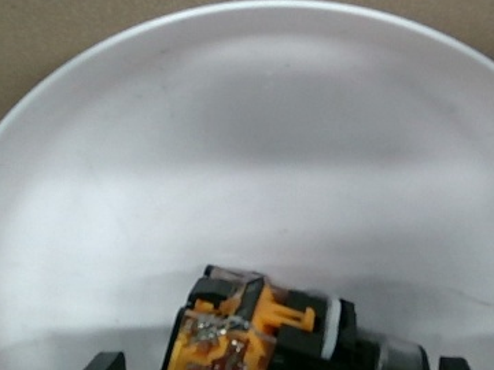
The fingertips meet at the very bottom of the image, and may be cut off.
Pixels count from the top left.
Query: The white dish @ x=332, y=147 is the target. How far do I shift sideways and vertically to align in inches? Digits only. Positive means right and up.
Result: (+1, +3)
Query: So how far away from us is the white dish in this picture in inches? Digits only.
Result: 6
